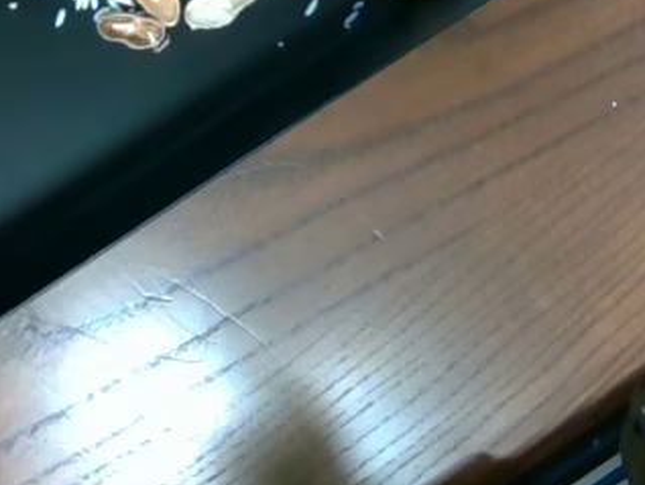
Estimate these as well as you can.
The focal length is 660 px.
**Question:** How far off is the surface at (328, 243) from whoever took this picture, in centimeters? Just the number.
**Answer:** 25.0

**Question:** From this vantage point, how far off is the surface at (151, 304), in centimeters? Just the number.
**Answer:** 24.0

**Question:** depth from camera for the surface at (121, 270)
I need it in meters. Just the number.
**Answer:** 0.233

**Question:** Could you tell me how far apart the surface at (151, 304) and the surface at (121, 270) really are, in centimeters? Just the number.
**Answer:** 1.7

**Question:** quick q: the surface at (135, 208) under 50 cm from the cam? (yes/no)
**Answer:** yes

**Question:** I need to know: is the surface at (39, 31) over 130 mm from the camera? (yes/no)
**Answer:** yes

